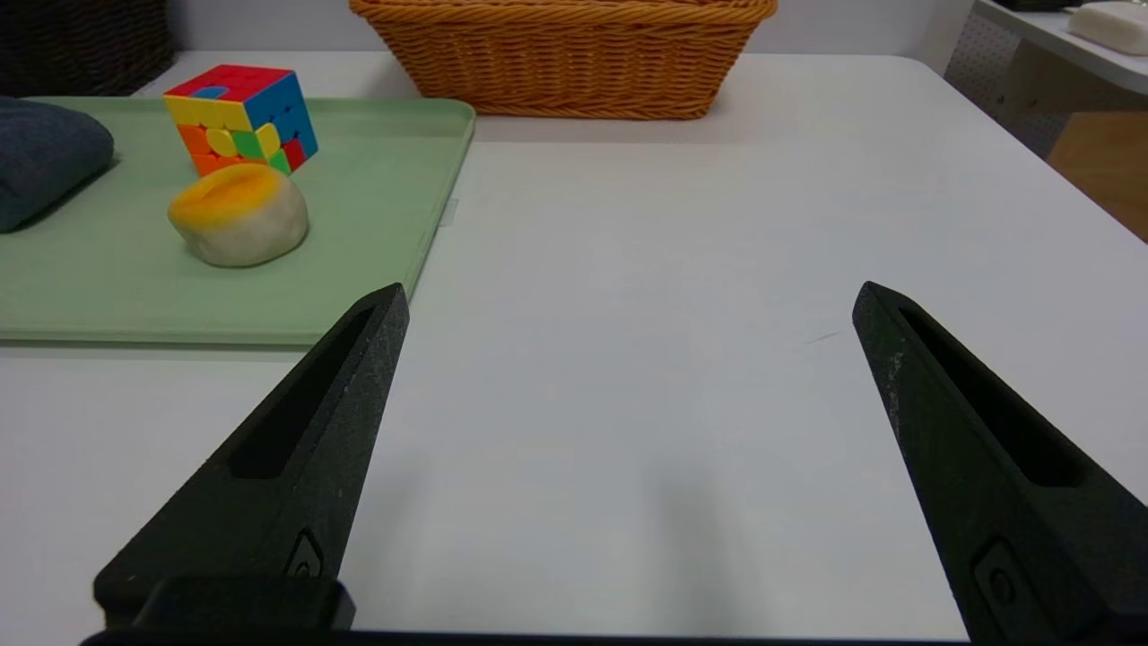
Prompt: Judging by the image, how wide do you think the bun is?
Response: The bun is approximately 6.1 cm in width.

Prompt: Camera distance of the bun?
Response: Measured from the camera, the bun is 28.3 cm away.

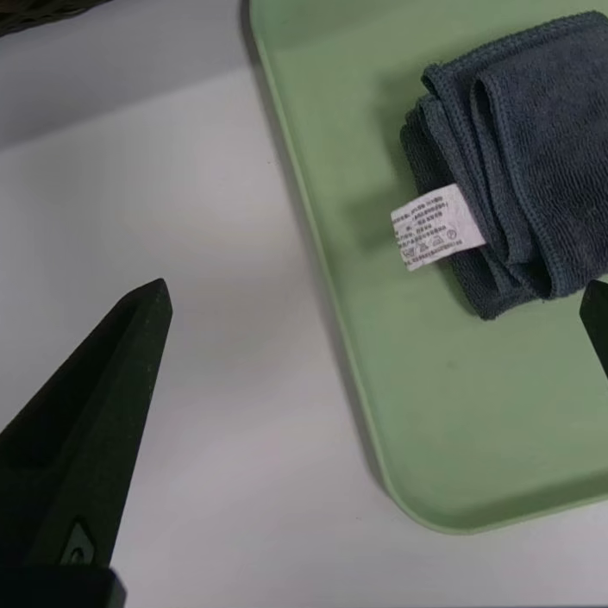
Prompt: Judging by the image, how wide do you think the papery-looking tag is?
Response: The papery-looking tag is approximately 3.0 cm in width.

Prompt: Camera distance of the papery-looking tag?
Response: Measured from the camera, the papery-looking tag is 21.3 cm away.

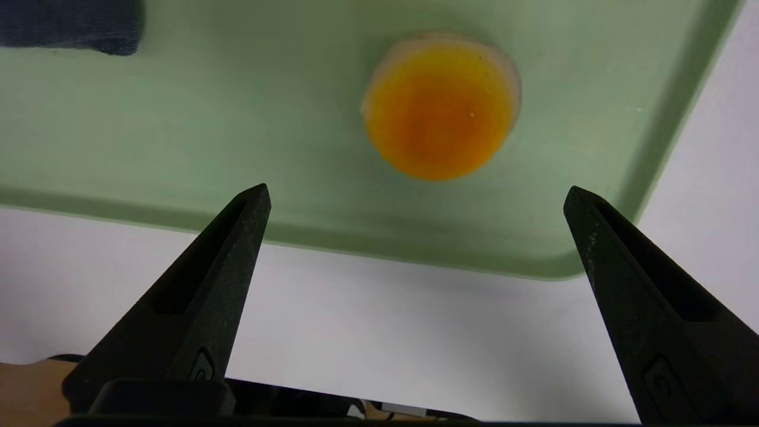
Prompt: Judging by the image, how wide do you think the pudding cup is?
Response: The pudding cup is approximately 5.5 cm in width.

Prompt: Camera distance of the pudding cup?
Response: Measured from the camera, the pudding cup is 13.9 cm away.

